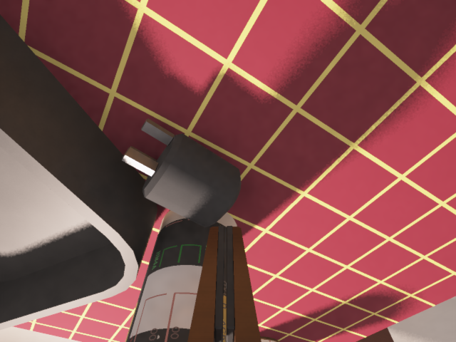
Input: fingers to the charger how far
Answer in m.
Output: 0.039
Input: Would you say the bottle is left or right of the gripper?
Output: left
Input: Sideways distance, fingertips to the point at column 85, row 206? Answer in m. Positive means left.
Output: 0.068
Input: Gripper aimed at the point at column 392, row 81, within 0.05 m?
Output: No.
Input: Does the direction the gripper faces take it within 0.05 m of the point at column 360, row 162?
Output: No.
